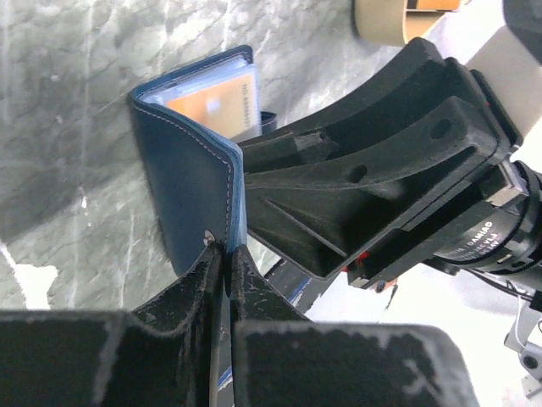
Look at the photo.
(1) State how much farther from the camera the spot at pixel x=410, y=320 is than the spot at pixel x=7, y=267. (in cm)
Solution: 82.5 centimeters.
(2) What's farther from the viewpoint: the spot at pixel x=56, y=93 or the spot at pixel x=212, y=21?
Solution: The spot at pixel x=212, y=21.
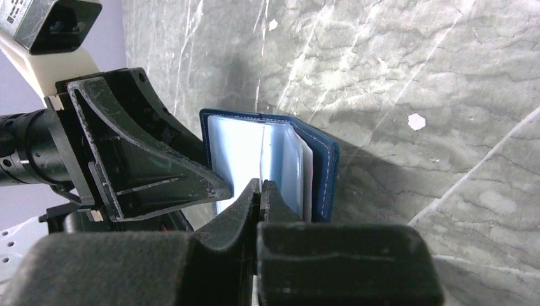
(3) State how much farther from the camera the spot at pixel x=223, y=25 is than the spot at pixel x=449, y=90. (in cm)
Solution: 12.7 centimeters.
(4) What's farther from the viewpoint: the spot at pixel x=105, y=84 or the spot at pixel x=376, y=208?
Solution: The spot at pixel x=105, y=84.
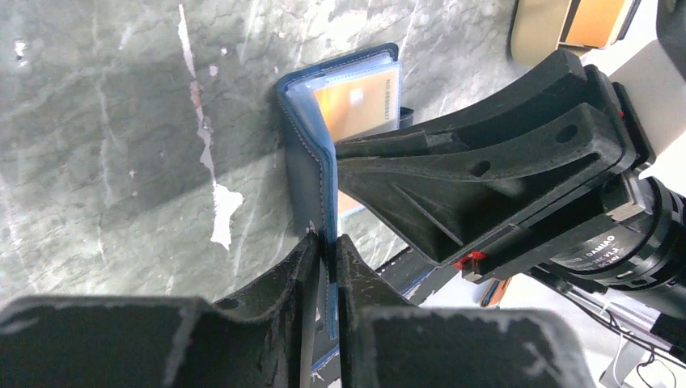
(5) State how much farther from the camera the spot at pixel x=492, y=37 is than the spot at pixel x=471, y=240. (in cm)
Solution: 12.8 centimeters.
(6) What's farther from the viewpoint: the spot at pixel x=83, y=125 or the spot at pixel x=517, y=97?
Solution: The spot at pixel x=517, y=97.
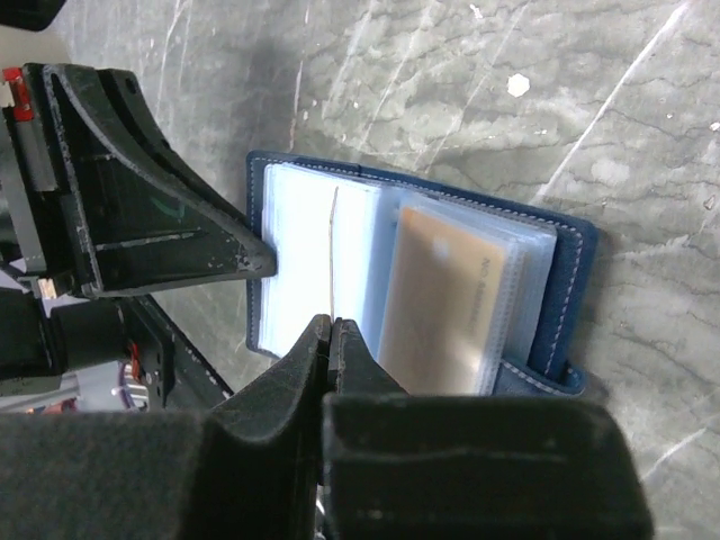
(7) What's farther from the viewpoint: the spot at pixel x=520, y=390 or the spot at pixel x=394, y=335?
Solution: The spot at pixel x=394, y=335.
